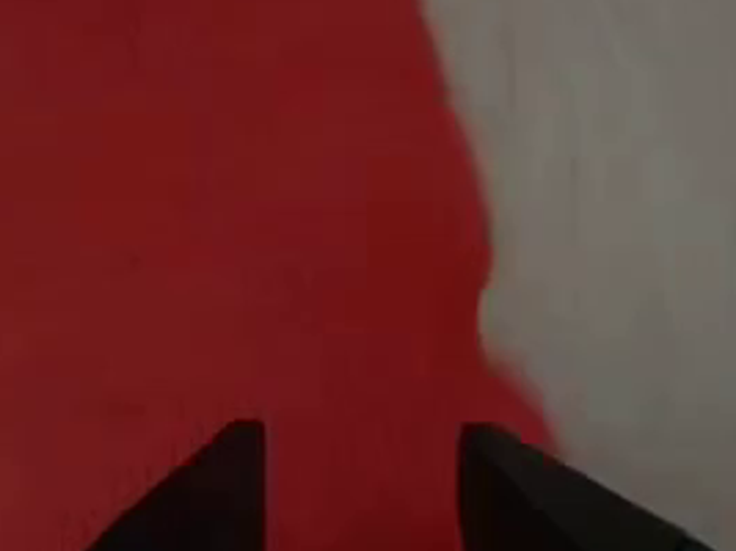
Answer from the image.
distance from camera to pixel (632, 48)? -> Around 16.0 centimeters.
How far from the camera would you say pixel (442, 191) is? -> 15.4 centimeters, roughly.
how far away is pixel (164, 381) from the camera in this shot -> It's 14.6 centimeters away.
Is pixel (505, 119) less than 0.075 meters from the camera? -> no
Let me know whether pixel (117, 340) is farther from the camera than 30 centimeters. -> no
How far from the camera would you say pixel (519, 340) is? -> It's 14.9 centimeters away.
